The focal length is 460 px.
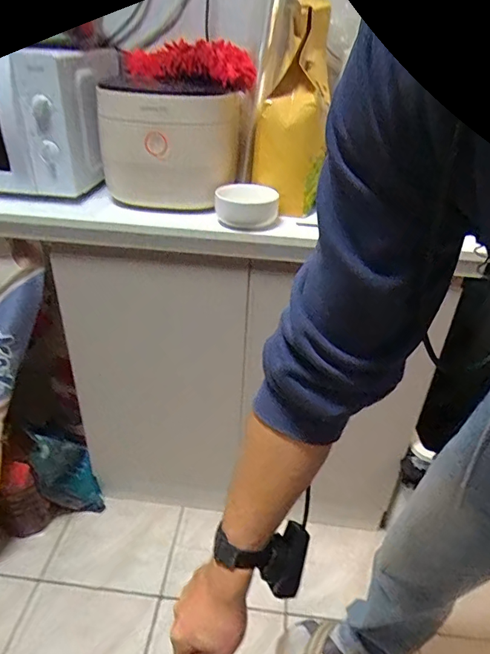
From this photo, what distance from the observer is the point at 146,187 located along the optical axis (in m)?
0.809

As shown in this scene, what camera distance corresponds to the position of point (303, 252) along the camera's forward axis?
89.4 centimetres

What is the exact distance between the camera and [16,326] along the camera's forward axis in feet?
3.106

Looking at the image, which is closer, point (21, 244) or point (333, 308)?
point (333, 308)

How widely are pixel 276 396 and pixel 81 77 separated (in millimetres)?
767

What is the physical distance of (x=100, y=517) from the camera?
127.1 centimetres

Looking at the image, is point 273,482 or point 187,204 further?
point 187,204

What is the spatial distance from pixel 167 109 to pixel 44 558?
1106 mm

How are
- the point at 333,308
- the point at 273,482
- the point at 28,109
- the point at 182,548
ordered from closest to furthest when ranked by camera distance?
1. the point at 333,308
2. the point at 273,482
3. the point at 28,109
4. the point at 182,548

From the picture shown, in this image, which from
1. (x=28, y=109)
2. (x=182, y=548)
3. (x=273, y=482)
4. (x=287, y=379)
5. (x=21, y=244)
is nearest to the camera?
(x=287, y=379)

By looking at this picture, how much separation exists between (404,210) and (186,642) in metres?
0.485

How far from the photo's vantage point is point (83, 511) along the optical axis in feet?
4.166

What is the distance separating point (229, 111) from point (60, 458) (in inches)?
36.40

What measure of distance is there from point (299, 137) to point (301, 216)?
13.8cm

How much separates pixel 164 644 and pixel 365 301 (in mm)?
1012

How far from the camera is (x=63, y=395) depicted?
1405mm

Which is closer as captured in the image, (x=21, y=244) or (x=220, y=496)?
(x=21, y=244)

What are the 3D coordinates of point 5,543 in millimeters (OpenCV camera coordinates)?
(-617, 558, 1179)

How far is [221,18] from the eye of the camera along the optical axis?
914mm

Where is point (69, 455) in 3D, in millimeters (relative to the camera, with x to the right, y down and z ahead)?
(-463, 338, 1209)

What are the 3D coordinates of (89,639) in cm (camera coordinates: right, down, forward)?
(-34.5, 69.4, 101.6)

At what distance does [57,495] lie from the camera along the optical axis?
1.224 m

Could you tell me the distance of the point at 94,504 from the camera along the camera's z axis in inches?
50.73
